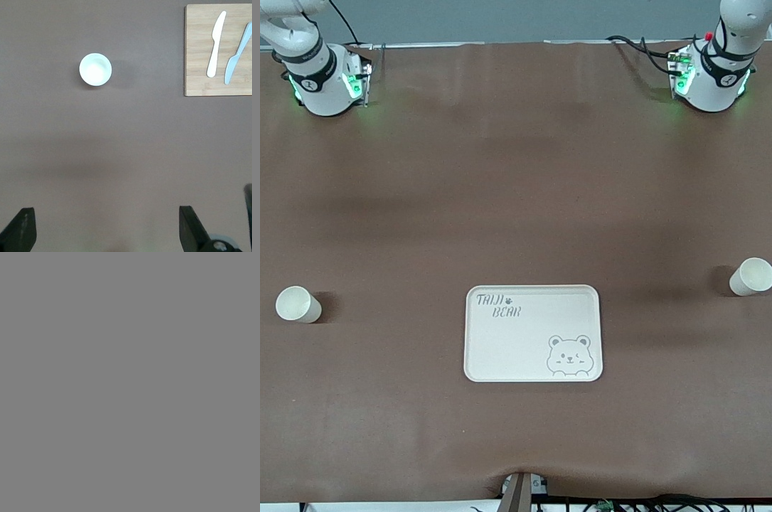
Q: What depth would a depth sensor at the camera report for the cutting board at x=247, y=49? Answer in a sentence.
A: The camera is 65 centimetres from the cutting board at x=247, y=49.
Q: What is the depth value of pixel x=82, y=154? Answer in a sentence.
A: I'd estimate 69 centimetres.
Q: Depth reading at pixel x=123, y=121? Tell me briefly.
A: Roughly 68 centimetres.
Q: Compute the depth of pixel x=215, y=72 in camera coordinates. Tell me briefly.
A: Roughly 66 centimetres.
Q: The cutting board at x=247, y=49 and pixel x=123, y=121: distance? Answer in a sentence.
A: It comes to 39 centimetres.
